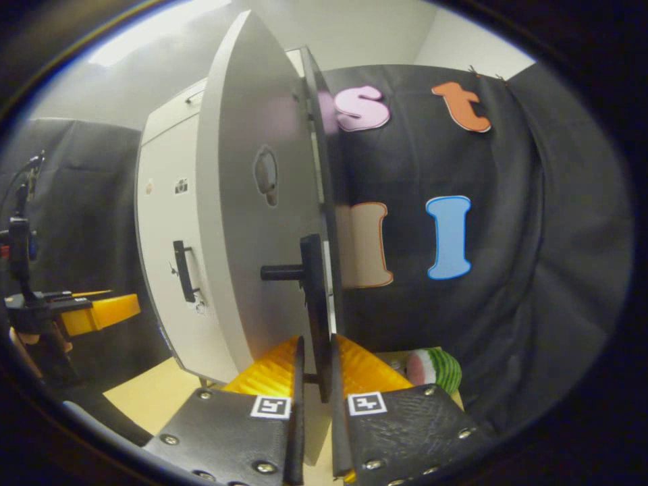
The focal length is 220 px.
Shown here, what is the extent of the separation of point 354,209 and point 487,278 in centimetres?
53.6

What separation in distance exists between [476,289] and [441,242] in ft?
0.79

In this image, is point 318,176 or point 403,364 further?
point 403,364

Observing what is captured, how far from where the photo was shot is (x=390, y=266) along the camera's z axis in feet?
2.12

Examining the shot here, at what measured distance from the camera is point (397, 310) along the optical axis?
664 mm

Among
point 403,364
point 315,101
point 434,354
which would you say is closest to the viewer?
point 315,101

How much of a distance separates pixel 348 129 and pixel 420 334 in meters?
0.83

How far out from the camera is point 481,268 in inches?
22.70

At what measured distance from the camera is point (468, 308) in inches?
23.86

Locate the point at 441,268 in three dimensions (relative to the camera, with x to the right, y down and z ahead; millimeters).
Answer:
(375, 89, 611)

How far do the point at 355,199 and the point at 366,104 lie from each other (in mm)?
386

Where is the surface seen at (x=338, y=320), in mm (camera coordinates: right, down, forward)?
(26, 151, 345)

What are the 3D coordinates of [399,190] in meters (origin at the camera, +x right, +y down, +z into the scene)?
(0.229, -0.182, 0.607)

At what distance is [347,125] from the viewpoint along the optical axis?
60.1 cm

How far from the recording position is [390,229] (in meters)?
0.63

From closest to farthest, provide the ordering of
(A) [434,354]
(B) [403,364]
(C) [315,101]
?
(C) [315,101] < (A) [434,354] < (B) [403,364]

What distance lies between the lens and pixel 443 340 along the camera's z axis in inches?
25.43

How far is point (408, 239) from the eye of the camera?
622 millimetres

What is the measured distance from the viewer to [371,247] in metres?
0.64

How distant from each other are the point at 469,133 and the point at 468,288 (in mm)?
602

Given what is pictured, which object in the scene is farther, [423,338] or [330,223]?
[423,338]

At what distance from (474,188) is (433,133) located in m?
0.24

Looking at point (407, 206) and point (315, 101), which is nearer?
point (315, 101)
